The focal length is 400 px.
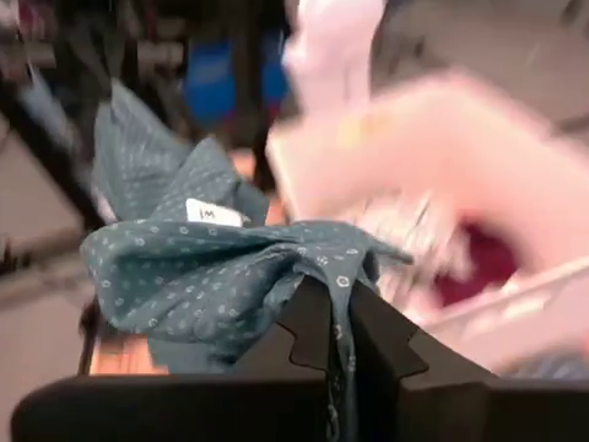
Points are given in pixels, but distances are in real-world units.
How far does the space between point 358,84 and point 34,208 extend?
2209 mm

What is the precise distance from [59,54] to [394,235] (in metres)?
0.415

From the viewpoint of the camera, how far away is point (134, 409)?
3.5 centimetres

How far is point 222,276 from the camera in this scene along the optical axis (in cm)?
12.2

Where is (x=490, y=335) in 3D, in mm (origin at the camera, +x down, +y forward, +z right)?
(105, 361, 180)

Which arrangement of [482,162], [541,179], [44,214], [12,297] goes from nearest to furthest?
1. [541,179]
2. [482,162]
3. [12,297]
4. [44,214]

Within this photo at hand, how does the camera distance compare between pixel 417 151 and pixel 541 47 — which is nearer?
pixel 417 151

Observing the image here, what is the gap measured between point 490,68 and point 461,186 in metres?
2.569

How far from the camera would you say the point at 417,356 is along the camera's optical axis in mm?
63

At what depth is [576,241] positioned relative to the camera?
433 millimetres

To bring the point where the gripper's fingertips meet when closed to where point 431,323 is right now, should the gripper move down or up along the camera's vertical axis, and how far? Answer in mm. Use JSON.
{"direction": "down", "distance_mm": 61}

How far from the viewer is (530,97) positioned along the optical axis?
238.4cm

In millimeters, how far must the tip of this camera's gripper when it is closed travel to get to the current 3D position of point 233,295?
29

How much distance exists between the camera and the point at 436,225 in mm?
513

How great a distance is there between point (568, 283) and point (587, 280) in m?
0.023

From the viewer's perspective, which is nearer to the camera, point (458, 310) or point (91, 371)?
point (458, 310)

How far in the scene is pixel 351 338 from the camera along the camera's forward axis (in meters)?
0.085

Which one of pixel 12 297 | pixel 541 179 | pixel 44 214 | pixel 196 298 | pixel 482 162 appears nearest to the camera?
pixel 196 298

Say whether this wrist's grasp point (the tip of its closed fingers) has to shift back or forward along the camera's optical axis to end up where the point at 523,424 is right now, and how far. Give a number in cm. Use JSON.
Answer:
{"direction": "back", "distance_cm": 7.3}

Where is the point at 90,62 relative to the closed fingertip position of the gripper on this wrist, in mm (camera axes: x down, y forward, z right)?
(-164, 251, -196)

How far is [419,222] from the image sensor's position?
20.58 inches

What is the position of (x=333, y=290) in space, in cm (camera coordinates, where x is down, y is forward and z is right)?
(1.6, 9.0, 0.9)

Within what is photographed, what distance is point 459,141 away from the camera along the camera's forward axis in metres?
0.612

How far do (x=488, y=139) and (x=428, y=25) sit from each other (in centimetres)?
353.5

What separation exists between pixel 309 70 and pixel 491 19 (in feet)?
7.504

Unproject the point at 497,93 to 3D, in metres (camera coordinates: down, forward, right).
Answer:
(-0.802, 2.499, 1.283)

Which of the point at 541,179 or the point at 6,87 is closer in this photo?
the point at 541,179
